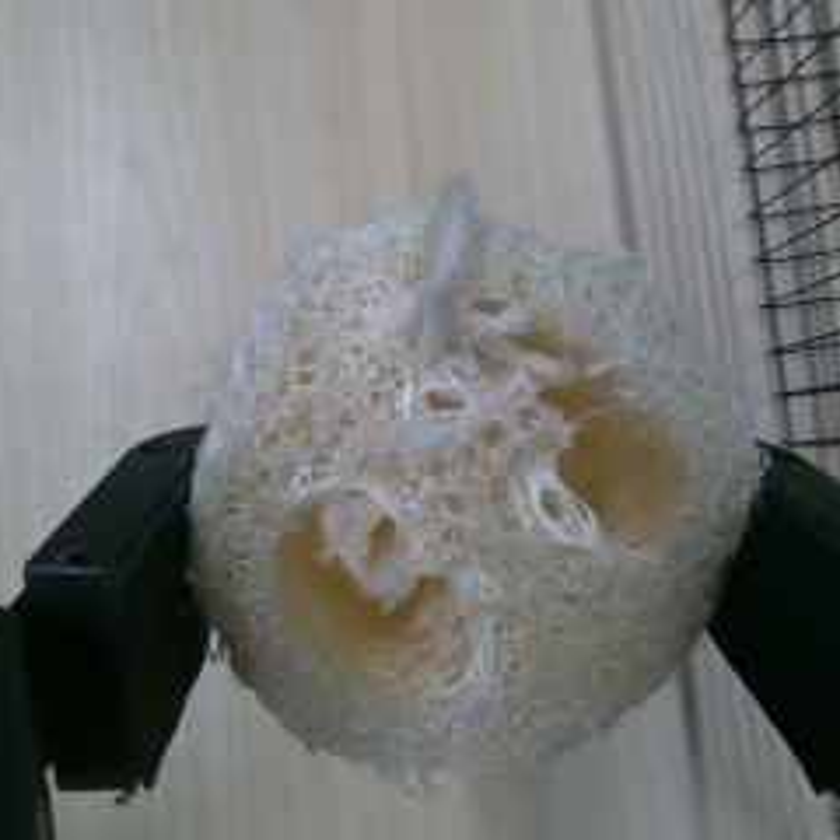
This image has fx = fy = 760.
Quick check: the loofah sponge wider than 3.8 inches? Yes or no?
no

